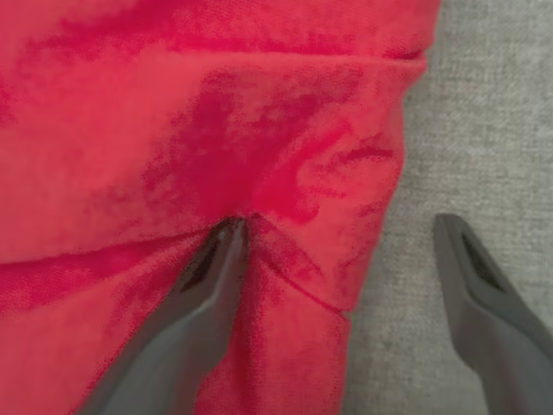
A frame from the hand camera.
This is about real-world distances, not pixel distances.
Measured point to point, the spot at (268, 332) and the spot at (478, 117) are 6.6 centimeters apart.
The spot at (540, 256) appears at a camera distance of 9.1 centimeters.
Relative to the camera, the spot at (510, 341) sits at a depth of 7.1 centimeters.
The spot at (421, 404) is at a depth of 9.6 centimeters.
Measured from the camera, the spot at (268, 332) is 10.3 centimeters away.
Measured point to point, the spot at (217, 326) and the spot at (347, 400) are 3.5 centimeters apart.
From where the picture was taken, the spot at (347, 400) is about 10.2 centimeters away.
